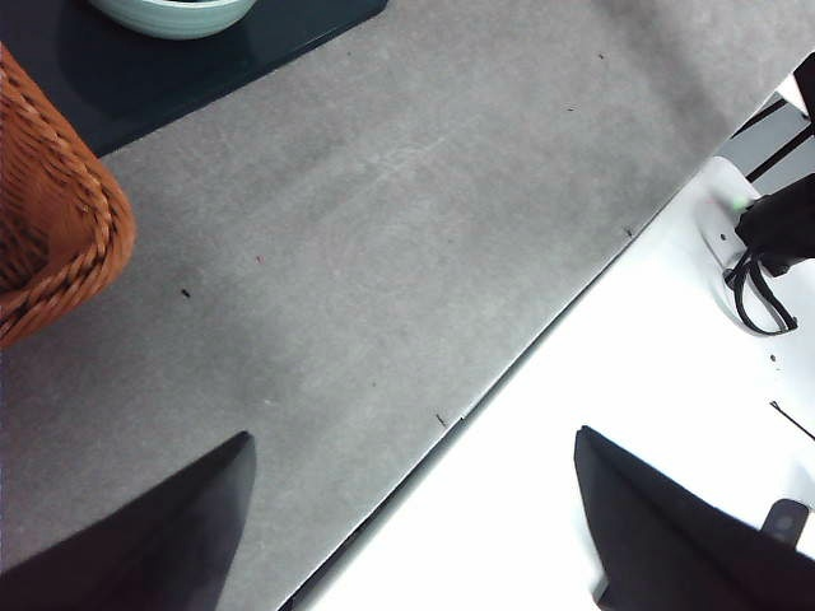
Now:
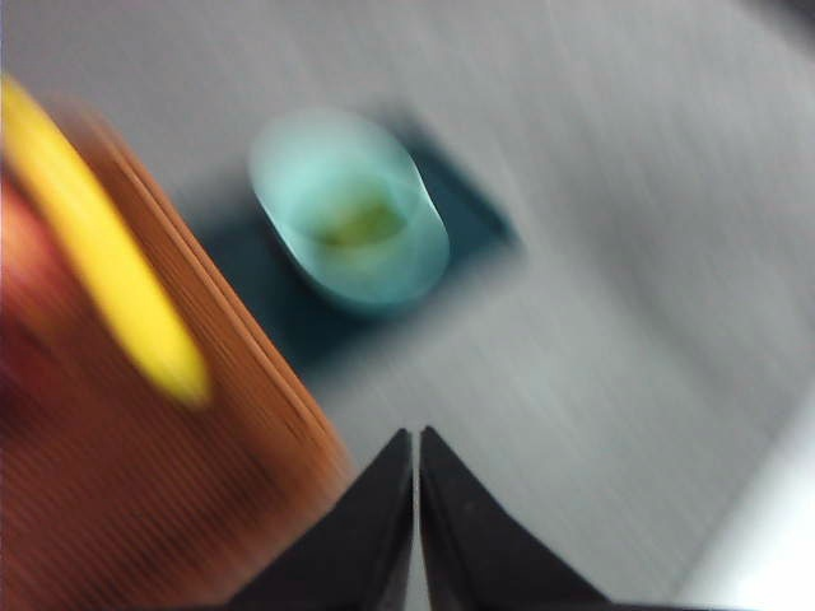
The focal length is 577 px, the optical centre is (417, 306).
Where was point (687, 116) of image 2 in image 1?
out of view
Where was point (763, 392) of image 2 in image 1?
[643, 224]
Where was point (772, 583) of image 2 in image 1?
[630, 403]
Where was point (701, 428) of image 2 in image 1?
[581, 258]
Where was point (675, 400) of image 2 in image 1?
[560, 230]
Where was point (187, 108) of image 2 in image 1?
out of view
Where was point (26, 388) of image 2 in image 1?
out of view
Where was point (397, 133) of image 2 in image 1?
out of view
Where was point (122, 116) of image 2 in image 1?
out of view
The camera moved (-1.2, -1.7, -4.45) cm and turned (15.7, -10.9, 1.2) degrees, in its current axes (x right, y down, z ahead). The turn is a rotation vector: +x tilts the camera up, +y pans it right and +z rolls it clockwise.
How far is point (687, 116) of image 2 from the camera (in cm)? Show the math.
In image 1: out of view, so can't triangulate
Depth by eye ~ 63.5 cm
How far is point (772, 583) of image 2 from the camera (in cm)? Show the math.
In image 1: (630, 403)
Lens distortion: small
Without the rotation = (630, 403) rotated by (-15.7, 10.9, -1.2) degrees = (799, 592)
Disparity in x = 799 - 772 = 27 px
Pixels from centre = 799 - 417 = 382 px
Depth = (focal length * move right - pixels from centre * move ahead) / disparity = (577 * (-1.2) - 382 * (-4.45)) / 27 = (-692.4 - (-1699.9)) / 27 = 1007.5 / 27 = 37.3 cm
